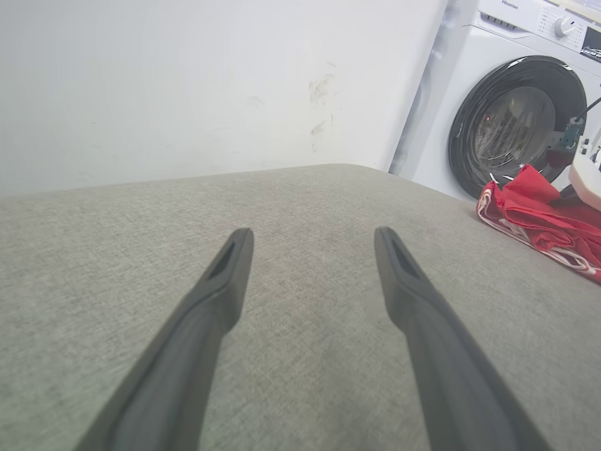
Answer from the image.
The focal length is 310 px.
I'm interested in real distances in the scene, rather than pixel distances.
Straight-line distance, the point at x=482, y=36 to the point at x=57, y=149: 887 mm.
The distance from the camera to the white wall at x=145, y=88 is 422 mm.
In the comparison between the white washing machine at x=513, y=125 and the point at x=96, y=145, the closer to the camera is the point at x=96, y=145.
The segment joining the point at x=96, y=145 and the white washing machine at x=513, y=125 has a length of 956 mm.
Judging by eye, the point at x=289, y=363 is 116 mm from the camera.
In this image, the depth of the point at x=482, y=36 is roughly 694 mm.
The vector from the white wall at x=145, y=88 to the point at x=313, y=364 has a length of 442 mm.
